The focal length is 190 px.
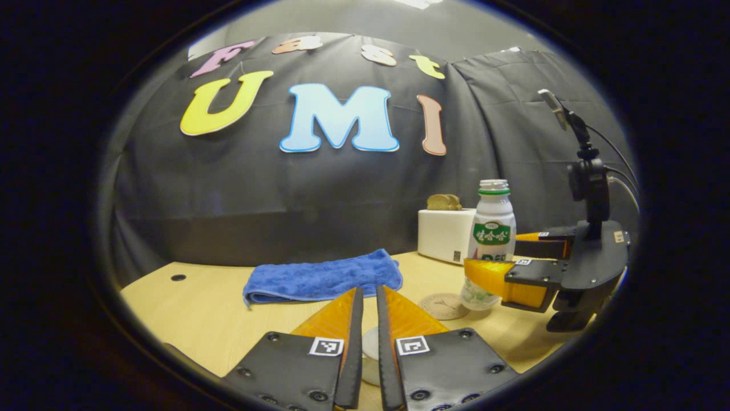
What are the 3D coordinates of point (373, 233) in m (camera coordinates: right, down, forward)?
(0.012, 0.092, 0.625)

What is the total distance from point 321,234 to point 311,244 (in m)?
0.051

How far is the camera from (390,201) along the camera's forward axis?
2.079 feet

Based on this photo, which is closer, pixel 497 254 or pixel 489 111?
pixel 497 254

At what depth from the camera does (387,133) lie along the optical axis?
0.611m

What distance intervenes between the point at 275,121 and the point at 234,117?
0.160m

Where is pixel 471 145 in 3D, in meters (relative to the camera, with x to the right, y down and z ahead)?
(0.446, -0.320, 0.677)

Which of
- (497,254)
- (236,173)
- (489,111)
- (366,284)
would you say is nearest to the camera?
(497,254)

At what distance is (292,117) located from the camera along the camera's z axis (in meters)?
0.516

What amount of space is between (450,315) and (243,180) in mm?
665

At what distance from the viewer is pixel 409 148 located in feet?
2.105

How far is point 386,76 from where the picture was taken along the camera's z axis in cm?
60.7

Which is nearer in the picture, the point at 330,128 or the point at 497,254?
the point at 497,254

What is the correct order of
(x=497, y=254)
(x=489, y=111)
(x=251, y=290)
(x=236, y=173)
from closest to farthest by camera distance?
(x=497, y=254), (x=251, y=290), (x=236, y=173), (x=489, y=111)

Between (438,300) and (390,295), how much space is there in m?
0.247

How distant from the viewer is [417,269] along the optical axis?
50.0 cm

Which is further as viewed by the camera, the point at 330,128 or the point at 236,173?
the point at 330,128

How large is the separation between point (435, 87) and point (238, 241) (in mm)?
1122

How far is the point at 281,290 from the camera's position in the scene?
1.066ft

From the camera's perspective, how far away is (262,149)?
1.619 ft

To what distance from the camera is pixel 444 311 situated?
254 mm

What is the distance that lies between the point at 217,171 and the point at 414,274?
71.6 centimetres

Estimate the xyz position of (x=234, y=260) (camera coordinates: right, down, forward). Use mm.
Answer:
(-463, 196, 482)
